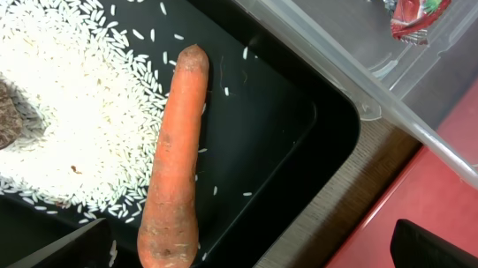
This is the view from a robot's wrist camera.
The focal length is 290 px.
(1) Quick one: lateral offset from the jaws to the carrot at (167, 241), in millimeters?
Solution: 52 to the left
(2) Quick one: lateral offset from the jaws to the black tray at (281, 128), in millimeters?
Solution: 18 to the right
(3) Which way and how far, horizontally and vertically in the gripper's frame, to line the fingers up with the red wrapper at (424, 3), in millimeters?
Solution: 94 to the right; 68 up
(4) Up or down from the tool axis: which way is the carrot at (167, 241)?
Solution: down
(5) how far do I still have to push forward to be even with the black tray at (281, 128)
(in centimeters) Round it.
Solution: 11
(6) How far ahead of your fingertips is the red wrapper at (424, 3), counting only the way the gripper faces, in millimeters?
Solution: 102
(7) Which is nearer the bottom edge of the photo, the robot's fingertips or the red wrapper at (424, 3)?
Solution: the robot's fingertips
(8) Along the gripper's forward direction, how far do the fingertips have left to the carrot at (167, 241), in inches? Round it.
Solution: 2
